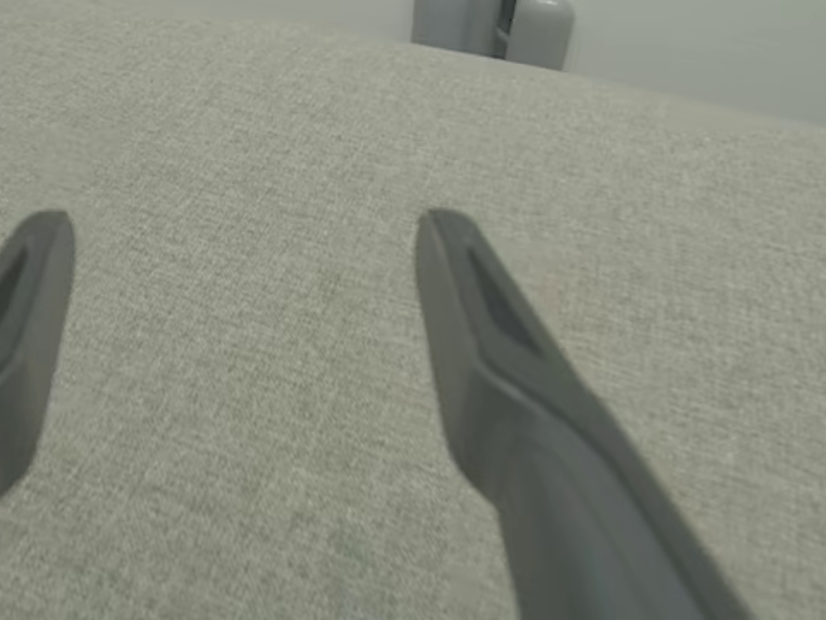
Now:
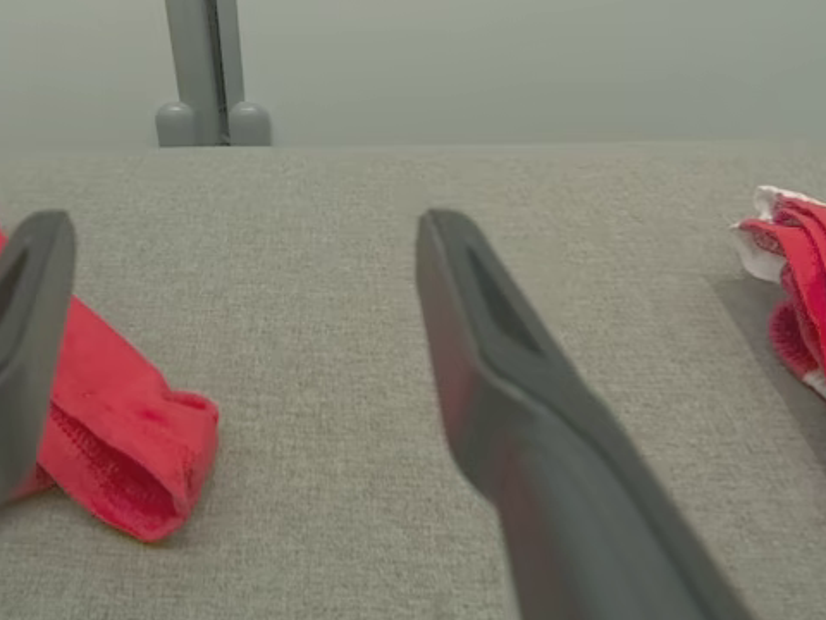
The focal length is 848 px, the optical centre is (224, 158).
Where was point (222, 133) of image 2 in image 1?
[501, 27]
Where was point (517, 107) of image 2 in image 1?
out of view
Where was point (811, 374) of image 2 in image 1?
out of view
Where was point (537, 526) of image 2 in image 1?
on the gripper
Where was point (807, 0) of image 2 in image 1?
out of view
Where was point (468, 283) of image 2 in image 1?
on the gripper
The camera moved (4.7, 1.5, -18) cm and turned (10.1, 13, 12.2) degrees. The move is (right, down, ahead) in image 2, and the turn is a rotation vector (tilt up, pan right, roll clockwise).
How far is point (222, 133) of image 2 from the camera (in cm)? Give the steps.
Same point in image 1: (501, 27)
Lens distortion: small
Without the rotation = (501, 27) rotated by (-10.1, -13, -12.2) degrees = (282, 147)
Shift in x = 282 − 222 = 60 px
Pixels from centre = 282 − 224 = 58 px
Depth = (focal length × move right − pixels from centre × move ahead) ÷ shift = (848 × 4.7 − 58 × (-18)) ÷ 60 = (3985.6 − (-1044)) ÷ 60 = 5029.6 ÷ 60 = 83.8 cm
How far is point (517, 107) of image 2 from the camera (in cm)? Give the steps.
Same point in image 1: out of view, so can't triangulate
Estimated depth ≈ 77.3 cm
